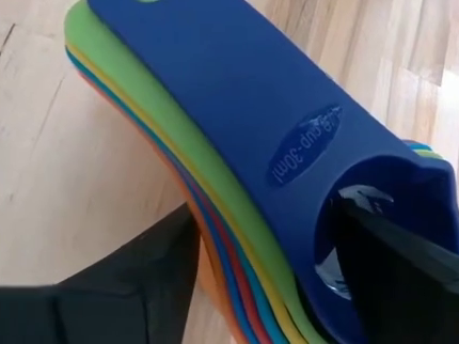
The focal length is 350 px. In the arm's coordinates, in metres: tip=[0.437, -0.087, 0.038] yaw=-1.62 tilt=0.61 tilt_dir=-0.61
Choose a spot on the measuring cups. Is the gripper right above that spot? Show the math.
Measuring cups: at (251, 152)
Spot straight below the gripper: (269, 211)
Offset right in the image ≈ -0.019 m
Offset up in the image ≈ 0.014 m
Image right, in the arm's axes = (cos(yaw), sin(yaw)) = (cos(-1.62), sin(-1.62)) = (-0.049, -0.999)
Image up, in the arm's axes = (-sin(yaw), cos(yaw)) = (0.999, -0.049)
Move = offset right * image right + offset up * image up = -0.019 * (-0.049, -0.999) + 0.014 * (0.999, -0.049) = (0.015, 0.018) m
Goal = tip + move = (0.437, -0.087) + (0.015, 0.018) = (0.452, -0.069) m
Length of the move = sqrt(0.015^2 + 0.018^2) = 0.023 m
Lined up (within 0.02 m)? 0.023 >= 0.02, so no
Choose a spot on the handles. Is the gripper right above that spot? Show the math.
Handles: at (177, 33)
Spot straight below the gripper: (269, 211)
Offset right in the image ≈ -0.035 m
Offset up in the image ≈ 0.040 m
Image right, in the arm's axes = (cos(yaw), sin(yaw)) = (cos(-1.62), sin(-1.62)) = (-0.049, -0.999)
Image up, in the arm's axes = (-sin(yaw), cos(yaw)) = (0.999, -0.049)
Move = offset right * image right + offset up * image up = -0.035 * (-0.049, -0.999) + 0.040 * (0.999, -0.049) = (0.042, 0.033) m
Goal = tip + move = (0.437, -0.087) + (0.042, 0.033) = (0.479, -0.054) m
Length of the move = sqrt(0.042^2 + 0.033^2) = 0.053 m
Lined up (within 0.02 m)? 0.053 >= 0.02, so no
